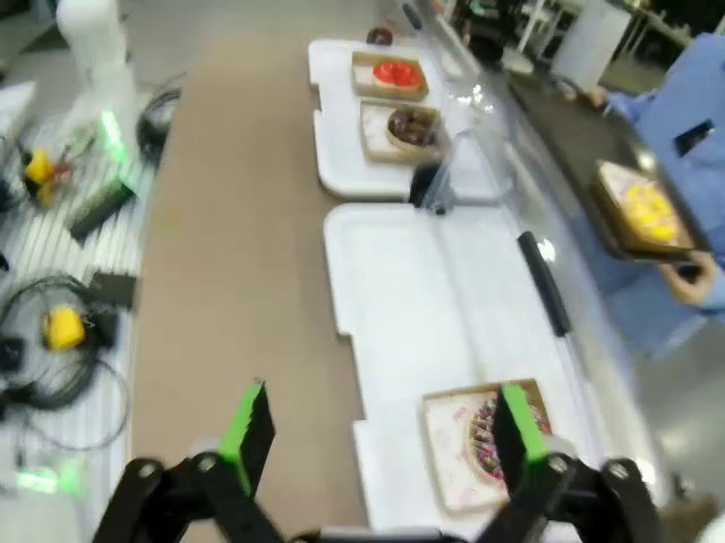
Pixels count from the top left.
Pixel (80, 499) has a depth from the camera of 41.1 cm.
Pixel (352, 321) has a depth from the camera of 46.0 cm.
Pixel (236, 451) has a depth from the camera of 9.5 cm.
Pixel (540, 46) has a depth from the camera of 275.2 cm.
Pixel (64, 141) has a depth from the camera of 68.8 cm.
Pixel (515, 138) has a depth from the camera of 42.9 cm.
